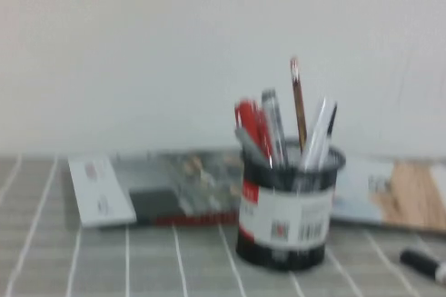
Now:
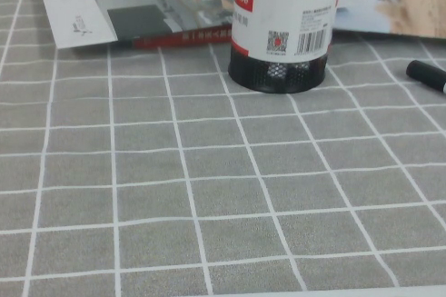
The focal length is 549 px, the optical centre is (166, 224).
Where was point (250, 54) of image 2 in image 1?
[255, 239]
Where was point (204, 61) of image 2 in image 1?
[214, 239]
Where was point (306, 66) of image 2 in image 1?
[306, 252]
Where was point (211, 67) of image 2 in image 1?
[220, 245]
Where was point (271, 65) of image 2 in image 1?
[274, 249]
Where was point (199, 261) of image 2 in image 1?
out of view
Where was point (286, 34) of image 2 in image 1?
[287, 224]
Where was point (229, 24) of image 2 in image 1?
[236, 211]
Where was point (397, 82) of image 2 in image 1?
[392, 267]
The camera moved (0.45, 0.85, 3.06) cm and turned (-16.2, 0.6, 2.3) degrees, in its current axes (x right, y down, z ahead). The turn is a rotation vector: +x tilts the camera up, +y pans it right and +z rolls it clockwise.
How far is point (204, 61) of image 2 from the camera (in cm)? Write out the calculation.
Same point in image 1: (214, 239)
Lens distortion: small
Without the rotation = (214, 239) rotated by (16.2, -0.6, -2.3) degrees = (207, 79)
Shift in y = 79 − 61 = 18 px
Pixels from centre = 79 − 224 = -145 px
Depth = (focal length × move down − pixels from centre × move ahead) ÷ shift = (549 × 0.85 − (-145) × 3.06) ÷ 18 = (466.65 − (-443.7)) ÷ 18 = 910.35 ÷ 18 = 50.6 cm
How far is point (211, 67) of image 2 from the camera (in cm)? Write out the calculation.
Same point in image 1: (220, 245)
Lens distortion: small
Without the rotation = (220, 245) rotated by (16.2, -0.6, -2.3) degrees = (213, 85)
Shift in y = 85 − 67 = 18 px
Pixels from centre = 85 − 224 = -139 px
Depth = (focal length × move down − pixels from centre × move ahead) ÷ shift = (549 × 0.85 − (-139) × 3.06) ÷ 18 = (466.65 − (-425.34)) ÷ 18 = 891.99 ÷ 18 = 49.6 cm
